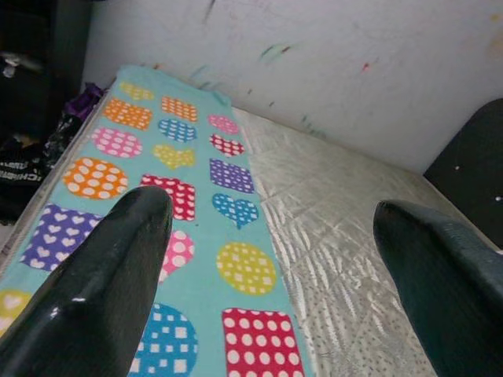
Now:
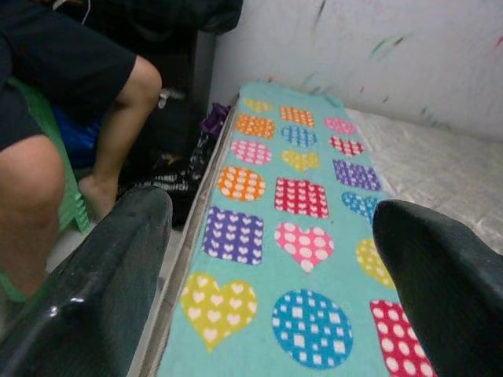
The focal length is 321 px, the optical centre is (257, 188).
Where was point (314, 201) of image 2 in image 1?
[181, 202]
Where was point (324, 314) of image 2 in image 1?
[169, 329]
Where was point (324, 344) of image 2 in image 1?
[164, 364]
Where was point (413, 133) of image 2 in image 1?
[293, 139]
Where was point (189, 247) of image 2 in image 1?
[6, 256]
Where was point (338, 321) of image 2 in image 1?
[184, 336]
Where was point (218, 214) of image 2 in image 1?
[57, 215]
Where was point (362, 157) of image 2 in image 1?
[241, 158]
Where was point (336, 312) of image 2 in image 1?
[184, 325]
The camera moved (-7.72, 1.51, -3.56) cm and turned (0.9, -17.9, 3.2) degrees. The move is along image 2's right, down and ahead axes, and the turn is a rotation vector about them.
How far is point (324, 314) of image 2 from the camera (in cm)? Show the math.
Same point in image 1: (169, 329)
Lens distortion: small
Without the rotation = (169, 329) rotated by (-0.9, 17.9, -3.2) degrees = (279, 332)
Disparity in x = 279 - 324 = -45 px
Pixels from centre = 279 - 257 = 22 px
Depth = (focal length * move right - pixels from centre * move ahead) / disparity = (321 * (-7.72) - 22 * (-3.56)) / (-45) = (-2478.12 - (-78.32)) / (-45) = -2399.8 / (-45) = 53.3 cm
